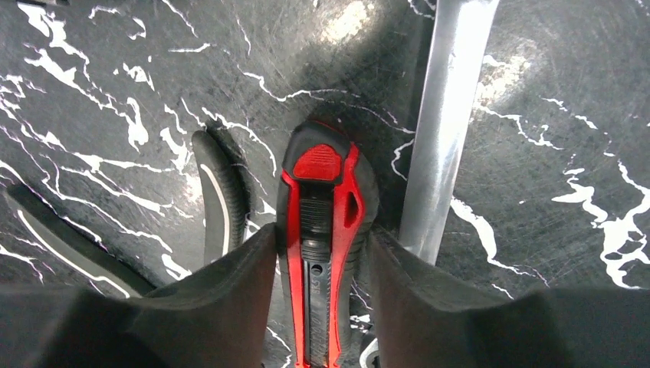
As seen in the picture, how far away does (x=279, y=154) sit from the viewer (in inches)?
5.52

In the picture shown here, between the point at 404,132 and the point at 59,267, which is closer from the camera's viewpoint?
the point at 404,132

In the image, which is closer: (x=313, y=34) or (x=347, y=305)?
(x=313, y=34)

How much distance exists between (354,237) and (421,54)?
0.229ft

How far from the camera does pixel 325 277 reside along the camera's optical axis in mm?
140

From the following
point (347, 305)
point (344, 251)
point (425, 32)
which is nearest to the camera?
point (425, 32)

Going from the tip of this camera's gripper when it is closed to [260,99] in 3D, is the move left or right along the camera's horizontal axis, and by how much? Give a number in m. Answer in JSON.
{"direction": "left", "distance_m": 0.023}

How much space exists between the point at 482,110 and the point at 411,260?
0.061m

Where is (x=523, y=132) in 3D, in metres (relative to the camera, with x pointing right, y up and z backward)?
(0.071, 0.020, -0.119)

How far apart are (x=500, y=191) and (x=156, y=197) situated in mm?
157

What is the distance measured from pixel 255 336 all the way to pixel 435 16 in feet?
0.379

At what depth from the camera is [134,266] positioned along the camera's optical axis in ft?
0.633

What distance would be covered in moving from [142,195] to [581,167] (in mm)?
191

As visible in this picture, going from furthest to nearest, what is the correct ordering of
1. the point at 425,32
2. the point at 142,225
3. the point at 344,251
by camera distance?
the point at 142,225 → the point at 344,251 → the point at 425,32

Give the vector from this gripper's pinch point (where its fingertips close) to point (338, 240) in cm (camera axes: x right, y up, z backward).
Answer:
(0.7, -0.2, 1.9)

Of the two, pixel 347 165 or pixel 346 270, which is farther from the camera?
pixel 346 270

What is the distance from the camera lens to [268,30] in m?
0.116

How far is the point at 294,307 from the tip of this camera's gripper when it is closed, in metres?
0.037

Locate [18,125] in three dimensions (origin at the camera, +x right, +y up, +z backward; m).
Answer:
(-0.146, 0.029, -0.156)

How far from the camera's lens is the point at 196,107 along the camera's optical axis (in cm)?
13.6

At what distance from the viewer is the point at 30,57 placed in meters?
0.138

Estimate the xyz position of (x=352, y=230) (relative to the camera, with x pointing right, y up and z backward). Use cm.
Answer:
(1.0, -1.6, -12.7)

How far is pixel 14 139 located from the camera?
0.161 m

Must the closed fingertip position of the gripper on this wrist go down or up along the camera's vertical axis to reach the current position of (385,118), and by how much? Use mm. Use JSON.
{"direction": "up", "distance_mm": 45}

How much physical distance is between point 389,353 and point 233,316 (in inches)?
1.96

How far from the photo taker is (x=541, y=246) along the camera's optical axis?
141 millimetres

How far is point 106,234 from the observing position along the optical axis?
18.3 cm
